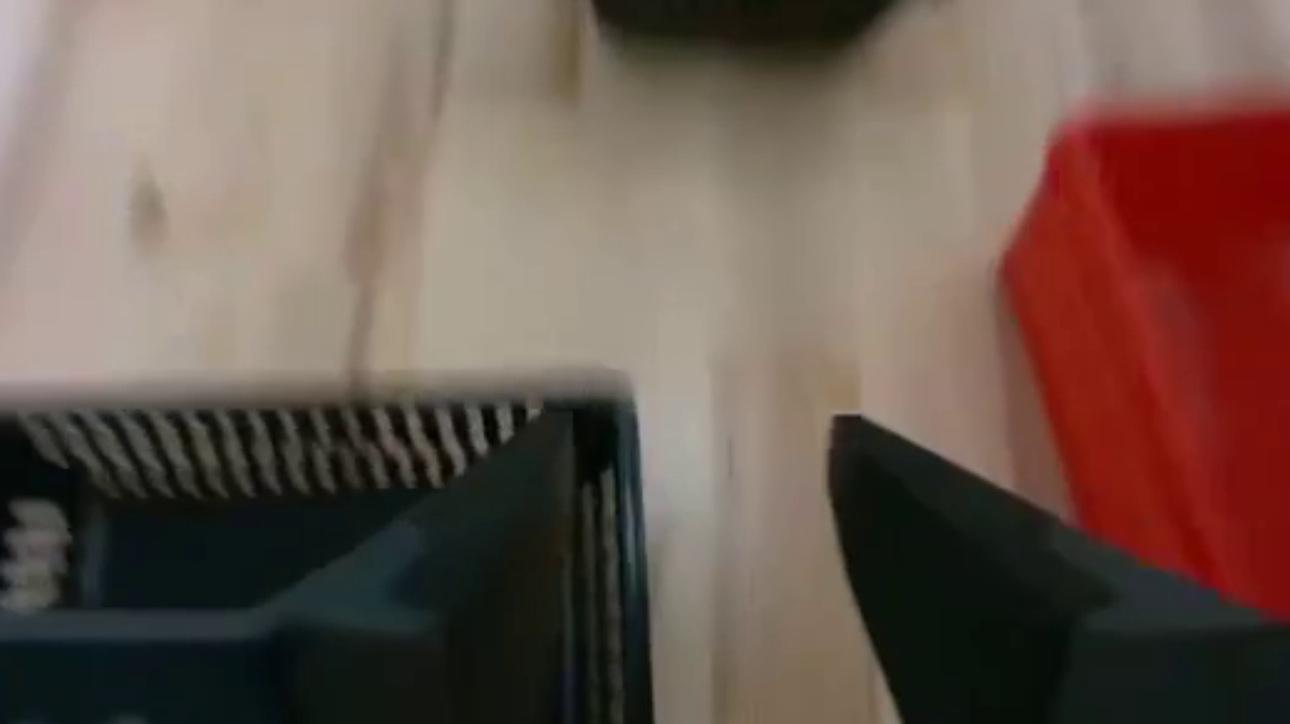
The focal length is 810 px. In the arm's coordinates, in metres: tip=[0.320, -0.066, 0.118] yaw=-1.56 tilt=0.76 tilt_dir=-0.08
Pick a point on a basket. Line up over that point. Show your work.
Basket: pixel (204, 512)
Going straight down, the gripper lands at: (646, 530)
Gap right in the image ≈ -0.116 m
Gap up in the image ≈ 0.009 m
Image right, in the arm's axes = (cos(yaw), sin(yaw)) = (cos(-1.56), sin(-1.56)) = (0.011, -1.000)
Image up, in the arm's axes = (-sin(yaw), cos(yaw)) = (1.000, 0.011)
Move = gap right * image right + gap up * image up = -0.116 * (0.011, -1.000) + 0.009 * (1.000, 0.011) = (0.008, 0.116) m
Goal = tip + move = (0.320, -0.066) + (0.008, 0.116) = (0.328, 0.050) m
Distance to move = sqrt(0.008^2 + 0.116^2) = 0.116 m
Lined up to begin with (within 0.02 m)? 0.116 >= 0.02, so no
